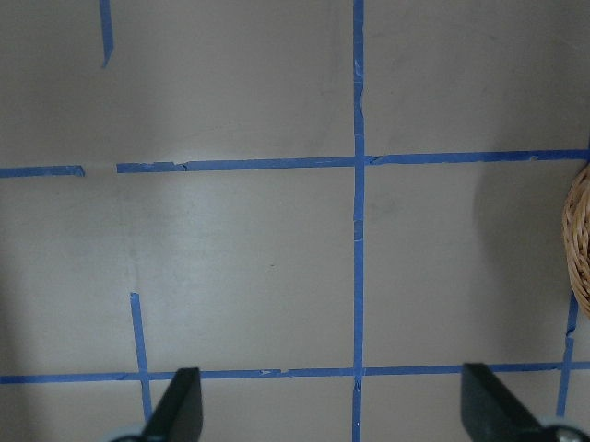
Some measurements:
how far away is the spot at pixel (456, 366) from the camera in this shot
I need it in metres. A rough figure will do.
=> That's 0.49 metres.
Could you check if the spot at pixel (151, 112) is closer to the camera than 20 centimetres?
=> Nope
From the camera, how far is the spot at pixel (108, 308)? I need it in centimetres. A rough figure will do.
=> Roughly 47 centimetres.
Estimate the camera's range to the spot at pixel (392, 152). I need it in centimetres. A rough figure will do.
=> 43 centimetres.
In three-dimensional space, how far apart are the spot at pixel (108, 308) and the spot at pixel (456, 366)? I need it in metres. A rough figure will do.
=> Somewhere around 0.40 metres.
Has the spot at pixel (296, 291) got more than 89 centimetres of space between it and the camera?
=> Nope
